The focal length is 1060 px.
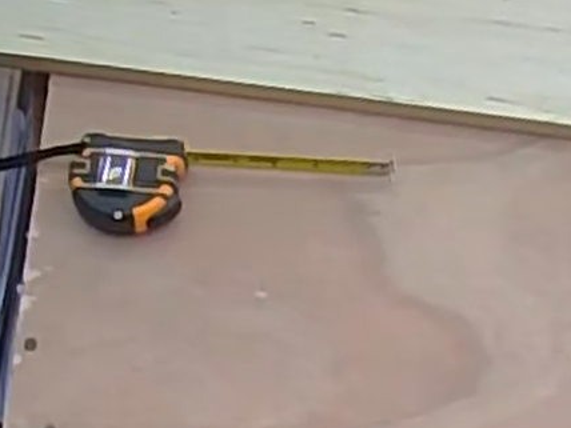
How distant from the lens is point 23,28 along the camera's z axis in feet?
2.248

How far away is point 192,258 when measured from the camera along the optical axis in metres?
0.646

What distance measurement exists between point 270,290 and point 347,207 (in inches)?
2.98

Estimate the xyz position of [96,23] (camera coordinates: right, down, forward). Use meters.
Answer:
(-0.124, -0.125, 0.695)

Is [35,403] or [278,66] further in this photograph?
[278,66]

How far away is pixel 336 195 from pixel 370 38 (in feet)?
0.383

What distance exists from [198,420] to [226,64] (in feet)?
0.751

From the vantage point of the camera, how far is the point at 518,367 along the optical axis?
64.0cm

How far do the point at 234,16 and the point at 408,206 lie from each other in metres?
0.176

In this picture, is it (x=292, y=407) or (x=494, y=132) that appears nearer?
(x=292, y=407)

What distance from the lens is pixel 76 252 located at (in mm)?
646

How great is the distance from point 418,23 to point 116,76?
0.207 m

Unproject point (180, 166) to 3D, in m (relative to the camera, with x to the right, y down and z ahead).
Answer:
(-0.064, -0.030, 0.655)

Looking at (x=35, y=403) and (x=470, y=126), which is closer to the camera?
(x=35, y=403)

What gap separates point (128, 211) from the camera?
2.077ft

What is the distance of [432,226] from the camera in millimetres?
671

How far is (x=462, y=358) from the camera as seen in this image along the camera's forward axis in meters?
0.637

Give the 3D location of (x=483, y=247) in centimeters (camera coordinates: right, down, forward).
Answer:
(12.5, 2.1, 66.6)

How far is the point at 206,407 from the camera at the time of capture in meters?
0.612

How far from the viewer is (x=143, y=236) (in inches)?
25.51

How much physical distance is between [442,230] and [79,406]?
0.245 m
